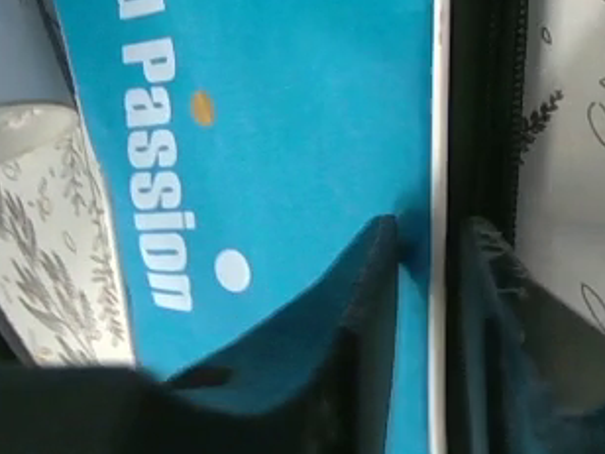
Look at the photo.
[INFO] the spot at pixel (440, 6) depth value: 13.2 cm.
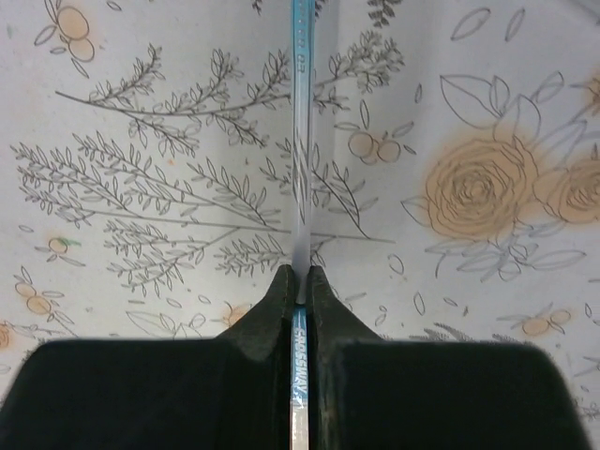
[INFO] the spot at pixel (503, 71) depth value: 11.8 cm.
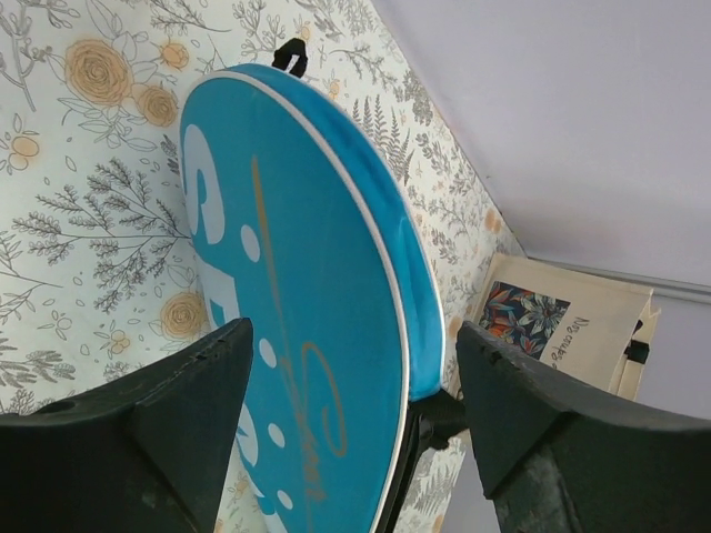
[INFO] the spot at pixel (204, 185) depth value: 26.1 cm.
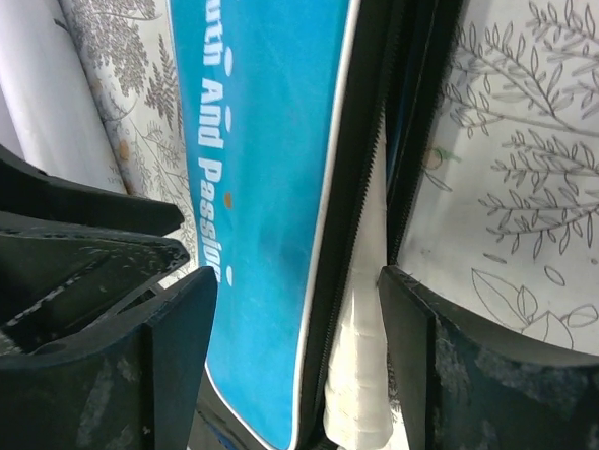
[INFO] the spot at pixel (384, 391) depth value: 16.2 cm.
